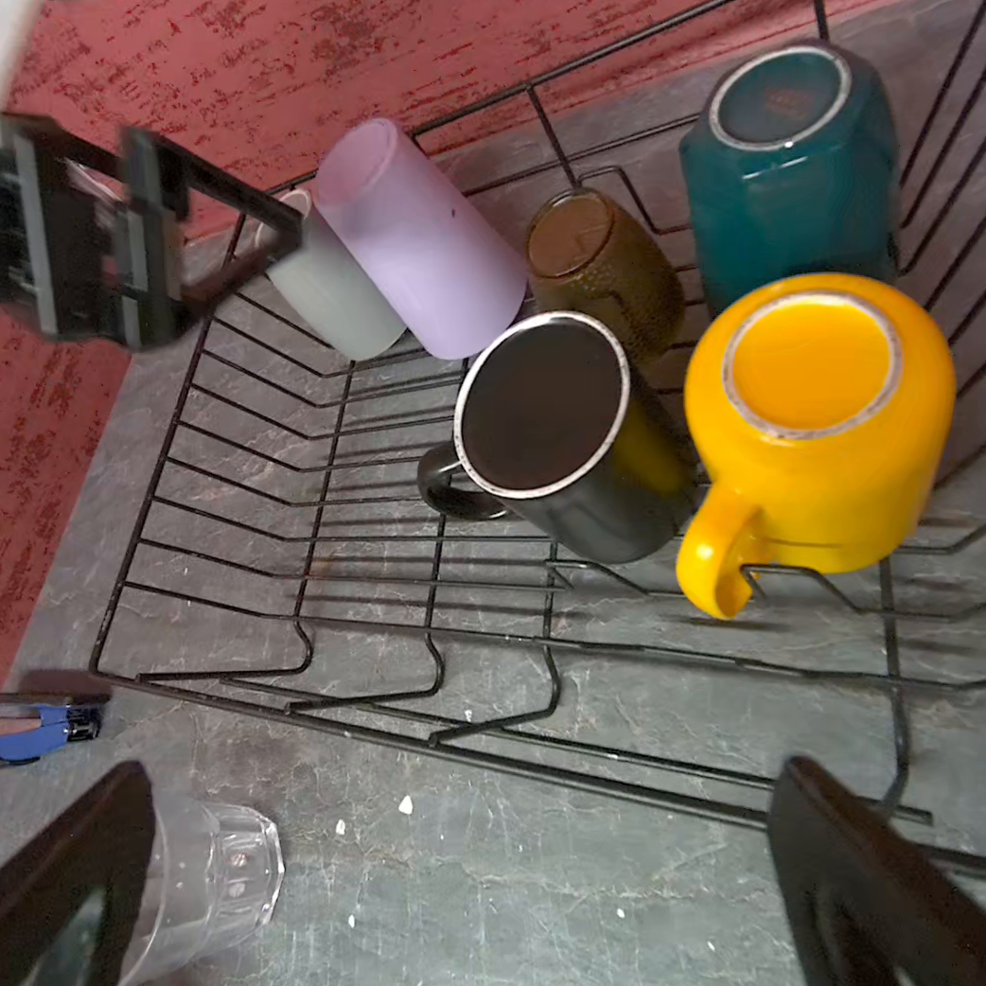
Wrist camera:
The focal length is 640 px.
### Scanning the image like a line of English text, which would you come to first, the yellow mug near (818, 386) or the black mug near (572, 453)?
the black mug

### Suppose the yellow mug near (818, 386) is to be moved into the black mug near (572, 453)'s column of the photo. Is the needed shift toward the right?
no

